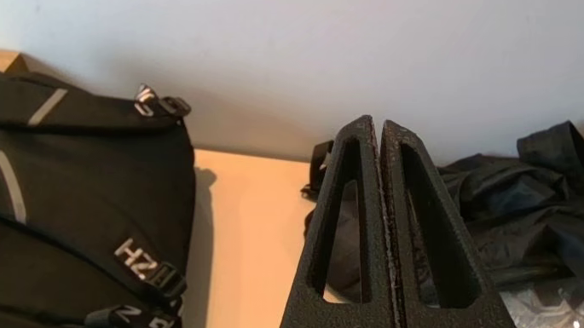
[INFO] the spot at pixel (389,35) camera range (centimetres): 66.2
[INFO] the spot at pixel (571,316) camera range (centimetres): 62.8
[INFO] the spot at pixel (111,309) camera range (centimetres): 50.1
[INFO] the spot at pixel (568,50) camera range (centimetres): 62.5
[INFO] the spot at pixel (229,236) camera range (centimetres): 75.9
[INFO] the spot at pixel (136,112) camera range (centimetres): 67.2
